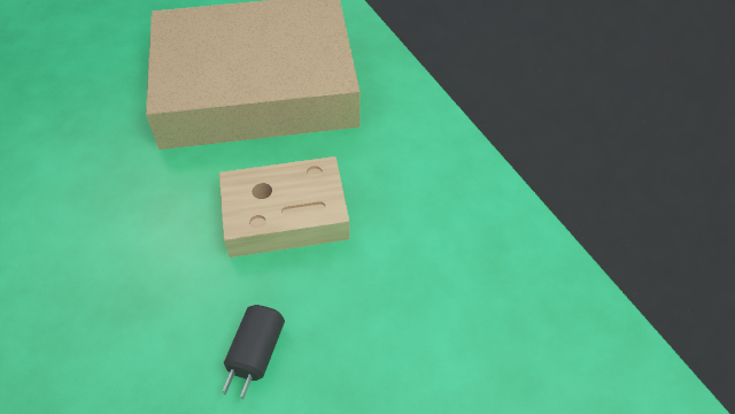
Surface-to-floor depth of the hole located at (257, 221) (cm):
0.4 cm
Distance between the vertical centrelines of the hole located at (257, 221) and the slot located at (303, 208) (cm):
3.7 cm
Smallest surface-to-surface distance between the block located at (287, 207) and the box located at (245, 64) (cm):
5.2 cm
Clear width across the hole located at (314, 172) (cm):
1.3 cm
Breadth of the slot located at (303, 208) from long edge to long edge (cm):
0.9 cm
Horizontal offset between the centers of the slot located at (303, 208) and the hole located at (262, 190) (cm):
3.8 cm
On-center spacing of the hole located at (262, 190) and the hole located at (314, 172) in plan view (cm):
4.5 cm
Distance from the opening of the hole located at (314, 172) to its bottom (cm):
0.3 cm
